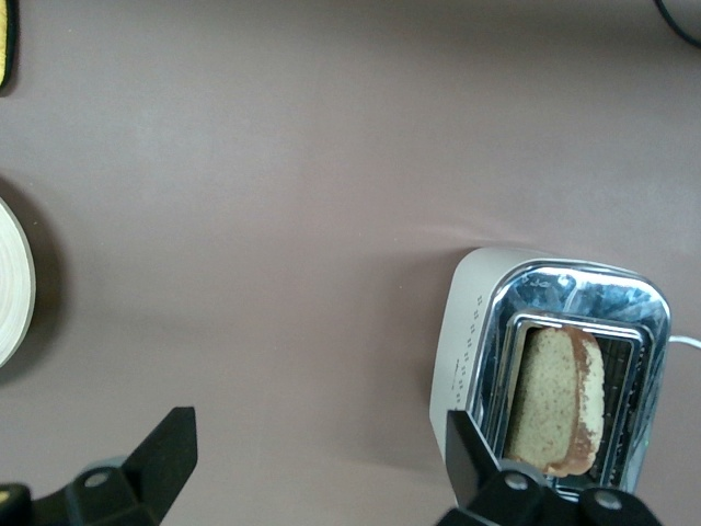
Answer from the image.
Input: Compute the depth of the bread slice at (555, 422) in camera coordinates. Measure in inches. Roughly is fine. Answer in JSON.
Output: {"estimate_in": 12}
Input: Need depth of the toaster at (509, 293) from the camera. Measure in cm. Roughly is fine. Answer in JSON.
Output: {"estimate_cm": 34}
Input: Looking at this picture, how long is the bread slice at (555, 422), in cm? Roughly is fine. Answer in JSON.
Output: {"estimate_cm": 11}
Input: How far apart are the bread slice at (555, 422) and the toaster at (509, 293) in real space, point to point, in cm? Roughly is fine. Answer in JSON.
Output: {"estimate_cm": 10}
